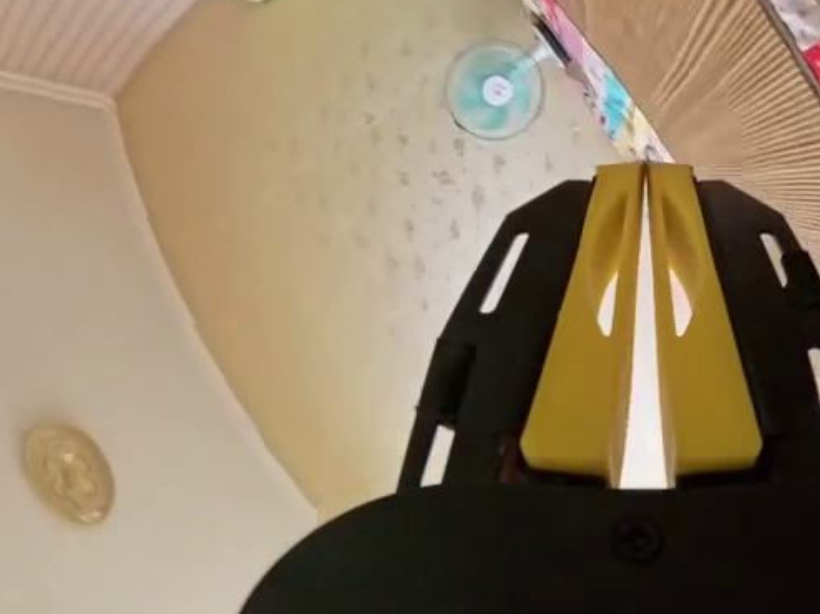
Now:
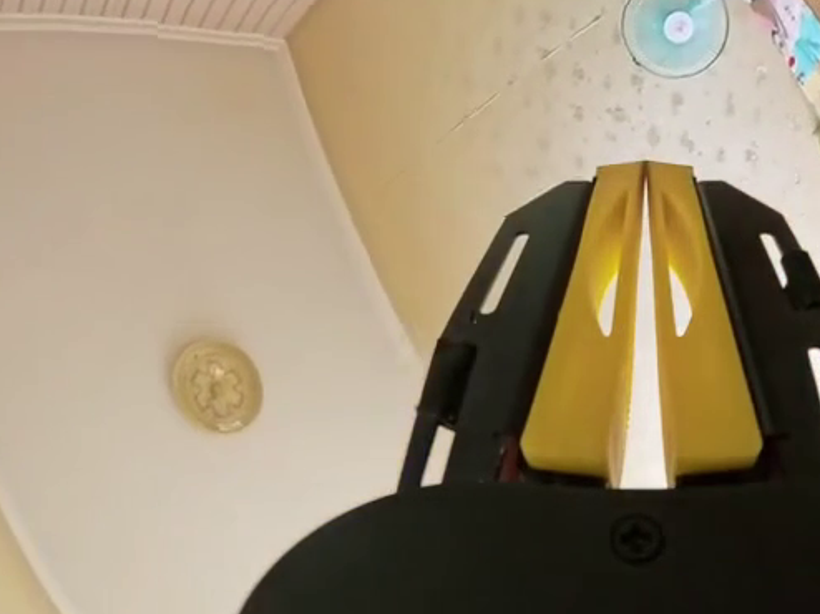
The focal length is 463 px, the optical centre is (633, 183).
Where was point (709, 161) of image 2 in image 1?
hidden
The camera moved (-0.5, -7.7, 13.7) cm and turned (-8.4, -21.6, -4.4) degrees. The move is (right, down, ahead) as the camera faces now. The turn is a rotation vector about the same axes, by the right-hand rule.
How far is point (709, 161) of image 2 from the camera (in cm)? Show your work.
Match in image 1: hidden, so can't triangulate
Depth by eye ≈ 187.1 cm
